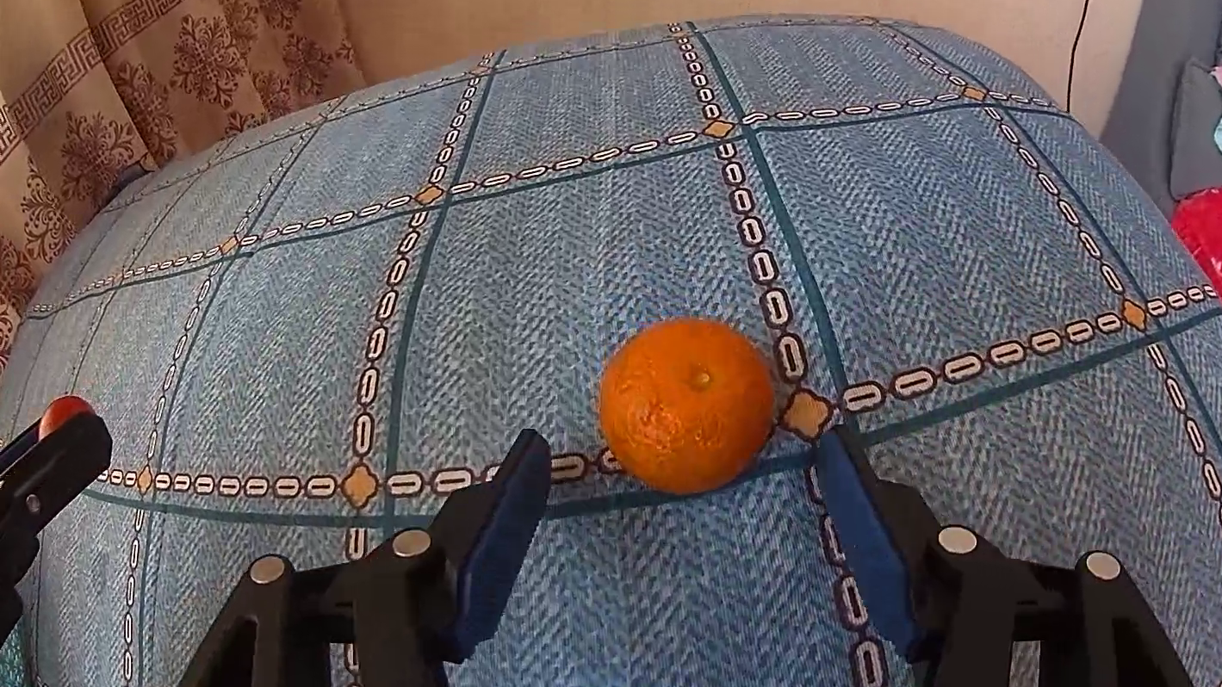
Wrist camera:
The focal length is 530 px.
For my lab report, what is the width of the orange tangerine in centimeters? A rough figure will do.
roughly 4 centimetres
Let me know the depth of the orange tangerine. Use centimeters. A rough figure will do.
roughly 10 centimetres
